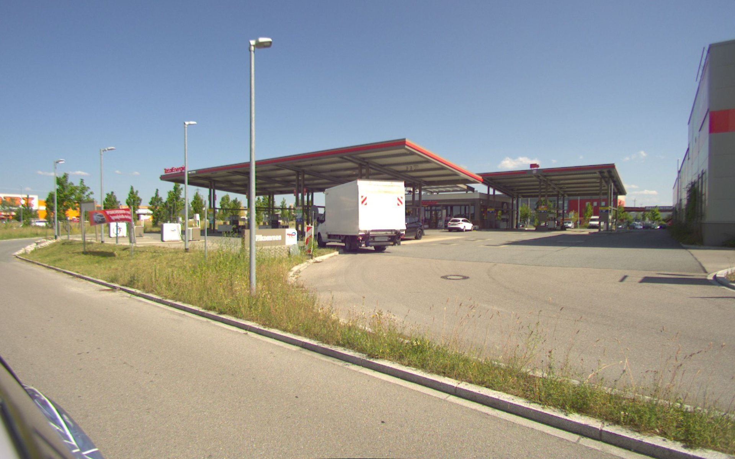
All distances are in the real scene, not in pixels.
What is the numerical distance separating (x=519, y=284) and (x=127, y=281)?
34.1ft

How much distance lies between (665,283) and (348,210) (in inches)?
460

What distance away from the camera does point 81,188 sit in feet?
154

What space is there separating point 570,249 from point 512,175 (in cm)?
2448

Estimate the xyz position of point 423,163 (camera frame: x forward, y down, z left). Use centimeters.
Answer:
(2790, -461, -454)

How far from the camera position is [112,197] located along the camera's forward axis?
5369cm

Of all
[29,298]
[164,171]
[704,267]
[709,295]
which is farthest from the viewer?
[164,171]

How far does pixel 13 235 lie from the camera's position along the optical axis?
3810 cm

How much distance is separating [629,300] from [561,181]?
41594 millimetres

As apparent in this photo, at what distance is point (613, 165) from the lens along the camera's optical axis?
36423 mm

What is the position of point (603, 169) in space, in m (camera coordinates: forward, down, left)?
(36.86, -5.54, -23.38)

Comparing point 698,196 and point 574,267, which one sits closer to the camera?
point 574,267

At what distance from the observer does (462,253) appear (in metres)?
17.8

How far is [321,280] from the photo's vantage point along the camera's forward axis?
11.1 meters

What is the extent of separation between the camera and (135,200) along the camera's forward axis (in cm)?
4962

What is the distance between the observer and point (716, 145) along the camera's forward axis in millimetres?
17625

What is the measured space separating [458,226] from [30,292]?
3641cm

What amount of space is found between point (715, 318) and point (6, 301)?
13889 millimetres

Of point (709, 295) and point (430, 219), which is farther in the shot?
point (430, 219)

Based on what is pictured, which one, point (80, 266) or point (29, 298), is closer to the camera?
point (29, 298)

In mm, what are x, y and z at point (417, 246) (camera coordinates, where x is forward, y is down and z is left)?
(23917, 1096, -3449)

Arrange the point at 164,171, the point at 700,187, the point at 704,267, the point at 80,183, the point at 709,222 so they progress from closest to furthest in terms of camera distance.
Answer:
the point at 704,267 < the point at 709,222 < the point at 700,187 < the point at 164,171 < the point at 80,183

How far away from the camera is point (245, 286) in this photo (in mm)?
8026
